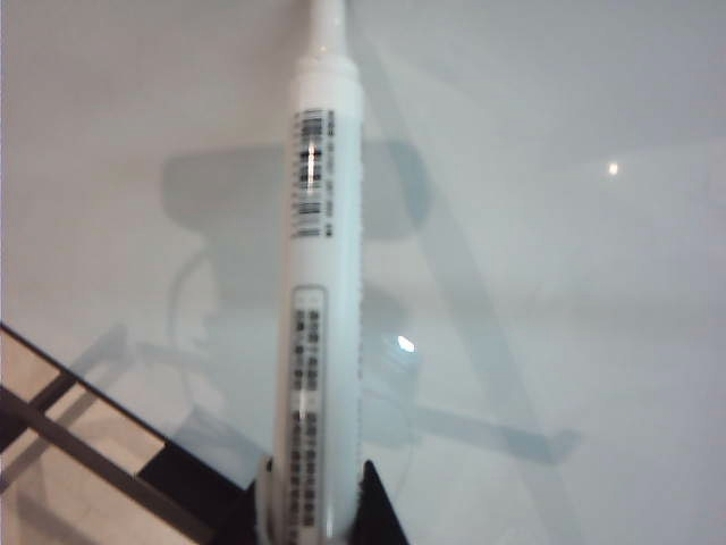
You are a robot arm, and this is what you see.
Between the surface at (154, 466) and the surface at (60, 511), the more distant from the lens is the surface at (60, 511).
Between the surface at (58, 478) and the surface at (338, 492), the one lying at greater depth is the surface at (58, 478).
From the surface at (154, 466) to the surface at (313, 514) it is forty-one centimetres.
